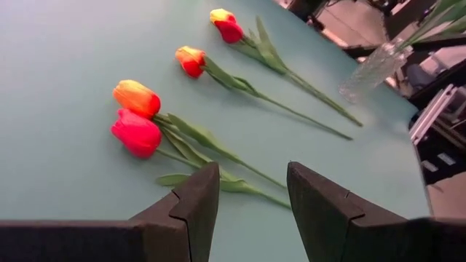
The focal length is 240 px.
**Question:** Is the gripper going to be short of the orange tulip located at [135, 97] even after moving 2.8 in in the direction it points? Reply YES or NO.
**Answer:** YES

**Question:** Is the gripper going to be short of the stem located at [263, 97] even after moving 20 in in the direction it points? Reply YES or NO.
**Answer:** NO

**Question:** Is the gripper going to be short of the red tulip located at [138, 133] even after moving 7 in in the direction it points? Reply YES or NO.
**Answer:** NO

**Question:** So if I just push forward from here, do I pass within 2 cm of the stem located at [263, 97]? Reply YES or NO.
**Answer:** NO

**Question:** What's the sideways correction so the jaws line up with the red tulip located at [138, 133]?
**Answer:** left 9.4 cm

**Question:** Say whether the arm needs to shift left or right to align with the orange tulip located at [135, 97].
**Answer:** left

